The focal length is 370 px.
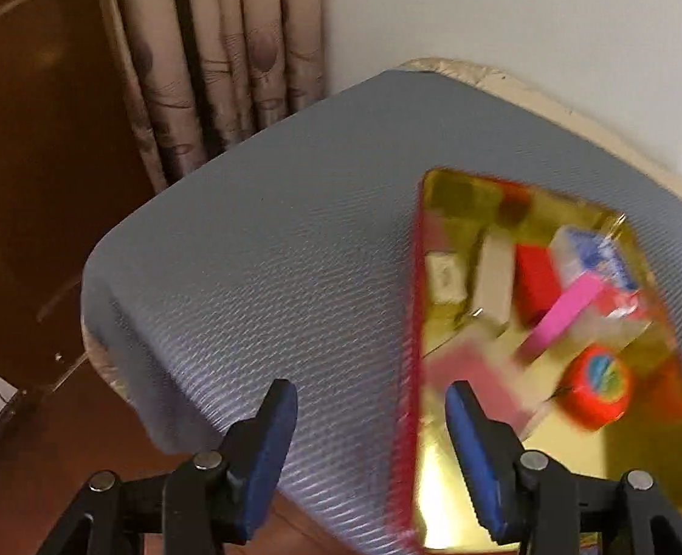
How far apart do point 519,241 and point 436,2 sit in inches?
19.26

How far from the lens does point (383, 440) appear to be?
195 mm

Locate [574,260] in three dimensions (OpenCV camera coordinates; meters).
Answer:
(0.164, -0.013, 0.227)

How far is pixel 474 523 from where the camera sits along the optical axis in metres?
0.159

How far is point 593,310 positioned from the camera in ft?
0.652

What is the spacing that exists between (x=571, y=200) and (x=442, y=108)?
24.2 cm

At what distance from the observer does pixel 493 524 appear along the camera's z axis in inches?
2.37

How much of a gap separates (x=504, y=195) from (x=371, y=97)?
0.861 ft

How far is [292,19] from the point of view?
23.98 inches

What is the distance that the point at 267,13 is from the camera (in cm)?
56.3

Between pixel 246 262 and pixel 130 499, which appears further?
pixel 246 262

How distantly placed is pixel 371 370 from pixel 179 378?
12.8 centimetres

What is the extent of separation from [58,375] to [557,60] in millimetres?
1299

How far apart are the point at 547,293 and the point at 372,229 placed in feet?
0.467

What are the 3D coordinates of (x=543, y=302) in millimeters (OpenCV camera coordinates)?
(137, 16, 227)

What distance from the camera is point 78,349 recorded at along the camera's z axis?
0.809m

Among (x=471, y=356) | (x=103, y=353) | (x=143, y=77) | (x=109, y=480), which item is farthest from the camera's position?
(x=143, y=77)

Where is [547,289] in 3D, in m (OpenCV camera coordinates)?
(0.144, 0.008, 0.233)

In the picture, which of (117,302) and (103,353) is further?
(103,353)

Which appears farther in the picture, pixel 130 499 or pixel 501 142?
pixel 501 142

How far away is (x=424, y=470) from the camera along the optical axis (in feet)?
0.583

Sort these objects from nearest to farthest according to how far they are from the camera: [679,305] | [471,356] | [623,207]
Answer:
[471,356] < [679,305] < [623,207]

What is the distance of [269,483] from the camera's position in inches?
3.16
